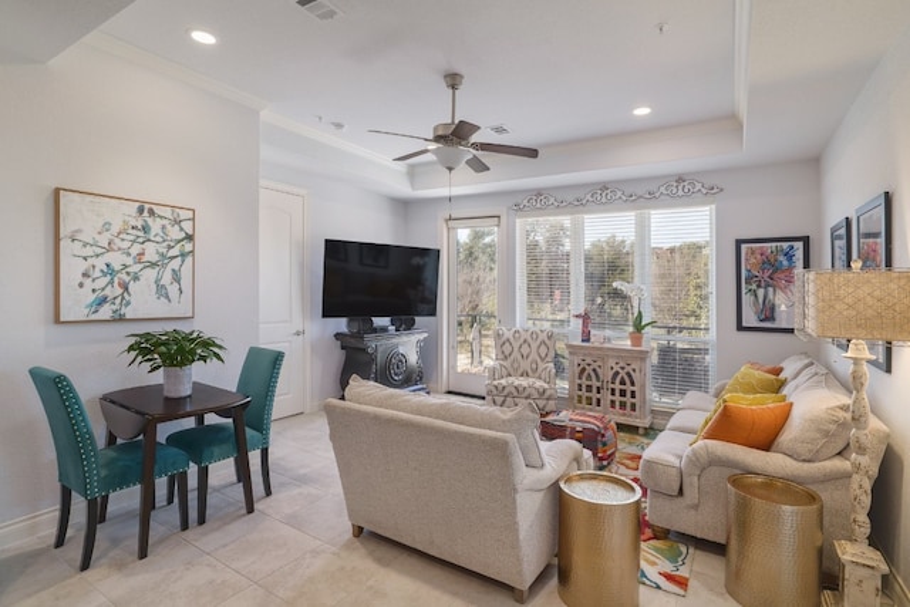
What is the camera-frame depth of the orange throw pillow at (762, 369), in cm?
375.6
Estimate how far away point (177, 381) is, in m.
2.852
